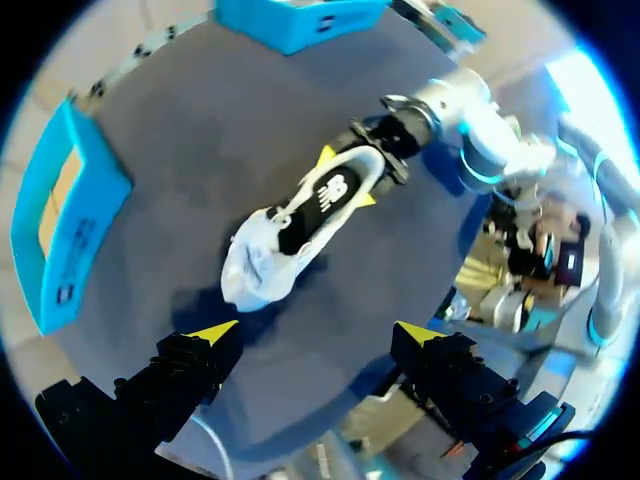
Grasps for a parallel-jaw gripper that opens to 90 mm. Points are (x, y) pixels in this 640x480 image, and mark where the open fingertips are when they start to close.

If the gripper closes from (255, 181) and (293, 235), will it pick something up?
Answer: No

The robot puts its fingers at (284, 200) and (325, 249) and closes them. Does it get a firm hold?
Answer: Yes

